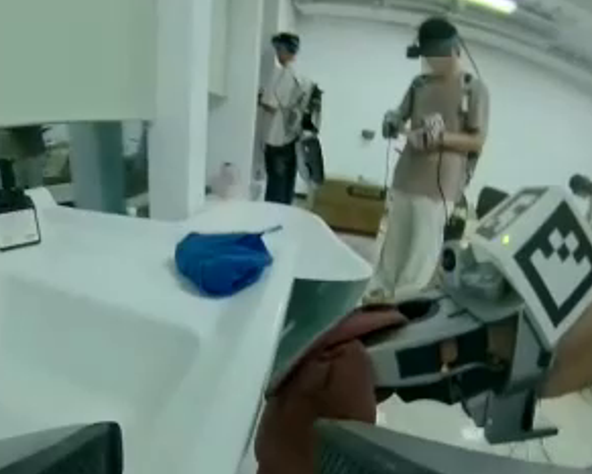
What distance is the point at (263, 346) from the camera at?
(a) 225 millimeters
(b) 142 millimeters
a
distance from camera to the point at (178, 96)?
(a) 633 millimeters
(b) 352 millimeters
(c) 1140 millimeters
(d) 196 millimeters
c
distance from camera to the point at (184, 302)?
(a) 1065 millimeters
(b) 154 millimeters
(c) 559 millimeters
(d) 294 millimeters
d
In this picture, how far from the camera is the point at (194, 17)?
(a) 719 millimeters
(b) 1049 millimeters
b
